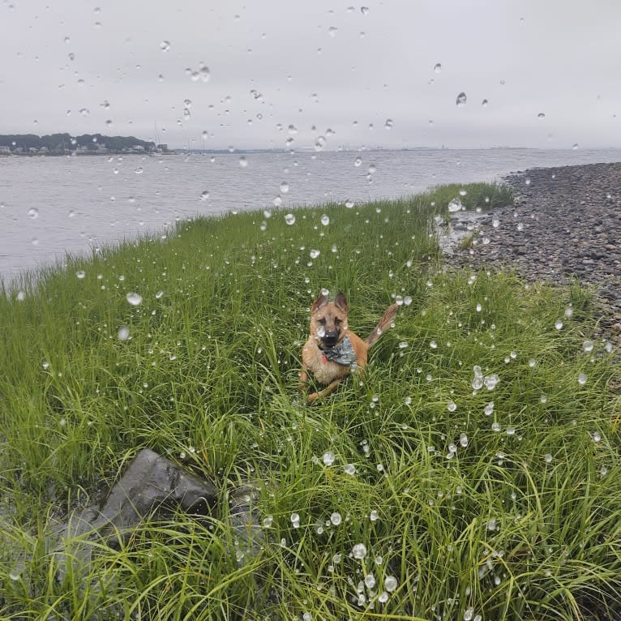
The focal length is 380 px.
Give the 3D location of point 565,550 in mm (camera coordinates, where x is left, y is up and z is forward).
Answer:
(-1337, -1260, 2008)

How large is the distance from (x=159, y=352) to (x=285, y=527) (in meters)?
2.16

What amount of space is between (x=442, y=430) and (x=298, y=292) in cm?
270

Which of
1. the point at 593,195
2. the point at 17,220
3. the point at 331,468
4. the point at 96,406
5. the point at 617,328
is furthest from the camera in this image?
the point at 17,220

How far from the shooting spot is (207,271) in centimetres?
534

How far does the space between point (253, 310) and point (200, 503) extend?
2.47m

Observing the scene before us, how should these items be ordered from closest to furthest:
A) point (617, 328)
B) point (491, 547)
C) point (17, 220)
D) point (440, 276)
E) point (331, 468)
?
point (491, 547) → point (331, 468) → point (617, 328) → point (440, 276) → point (17, 220)

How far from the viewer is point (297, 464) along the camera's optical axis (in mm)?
2576

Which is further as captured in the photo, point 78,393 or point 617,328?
point 617,328

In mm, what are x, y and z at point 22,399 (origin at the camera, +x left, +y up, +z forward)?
(2343, -722, 3113)

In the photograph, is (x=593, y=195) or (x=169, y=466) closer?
(x=169, y=466)

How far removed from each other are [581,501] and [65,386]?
405cm

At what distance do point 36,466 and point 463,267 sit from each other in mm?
6180

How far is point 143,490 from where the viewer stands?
2.47 meters

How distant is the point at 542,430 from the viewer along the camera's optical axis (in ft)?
9.57

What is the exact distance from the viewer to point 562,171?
87.2 ft

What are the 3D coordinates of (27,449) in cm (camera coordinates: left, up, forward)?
(206, -101, 279)

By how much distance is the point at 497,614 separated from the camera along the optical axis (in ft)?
6.46

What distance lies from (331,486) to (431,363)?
178cm

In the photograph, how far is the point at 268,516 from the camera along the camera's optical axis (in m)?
2.19

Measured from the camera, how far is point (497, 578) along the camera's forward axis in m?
1.95

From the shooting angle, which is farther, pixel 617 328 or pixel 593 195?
pixel 593 195

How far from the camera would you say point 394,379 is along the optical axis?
140 inches
